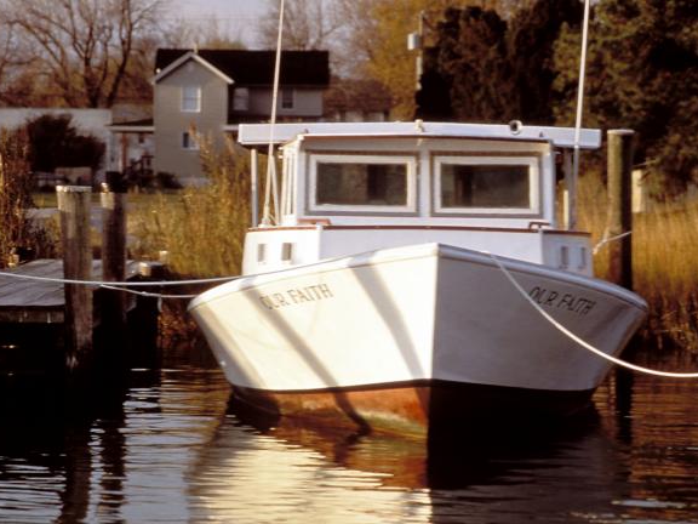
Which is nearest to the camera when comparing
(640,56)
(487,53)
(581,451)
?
(581,451)

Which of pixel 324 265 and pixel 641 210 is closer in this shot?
pixel 324 265

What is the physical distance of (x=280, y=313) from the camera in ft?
49.0

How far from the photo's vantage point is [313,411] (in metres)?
15.7

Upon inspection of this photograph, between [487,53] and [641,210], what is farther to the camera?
[487,53]

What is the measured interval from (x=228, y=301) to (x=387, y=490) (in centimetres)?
326

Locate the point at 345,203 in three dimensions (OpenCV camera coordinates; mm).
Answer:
(-28, -537, 16172)

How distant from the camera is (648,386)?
64.7 ft

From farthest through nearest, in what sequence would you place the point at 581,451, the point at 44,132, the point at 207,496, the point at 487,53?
the point at 44,132
the point at 487,53
the point at 581,451
the point at 207,496

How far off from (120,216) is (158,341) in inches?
212

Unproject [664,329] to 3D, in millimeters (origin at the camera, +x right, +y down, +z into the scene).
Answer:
(4115, 877, 23064)

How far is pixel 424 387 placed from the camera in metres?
14.2

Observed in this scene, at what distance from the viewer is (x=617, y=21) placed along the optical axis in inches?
1423

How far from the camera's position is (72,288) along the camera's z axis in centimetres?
1620

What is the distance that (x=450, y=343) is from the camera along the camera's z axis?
46.3 ft

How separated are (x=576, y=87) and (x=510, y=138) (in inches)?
942

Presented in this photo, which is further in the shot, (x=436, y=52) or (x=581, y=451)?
(x=436, y=52)

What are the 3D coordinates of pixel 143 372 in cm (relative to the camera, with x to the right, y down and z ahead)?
(-243, 131, 2098)

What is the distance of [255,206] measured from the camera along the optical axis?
17.2 meters

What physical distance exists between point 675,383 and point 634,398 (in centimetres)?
130

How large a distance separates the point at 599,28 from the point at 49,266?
19.0 m

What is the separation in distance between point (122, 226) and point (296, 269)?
17.0ft

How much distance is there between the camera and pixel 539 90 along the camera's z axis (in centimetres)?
4389
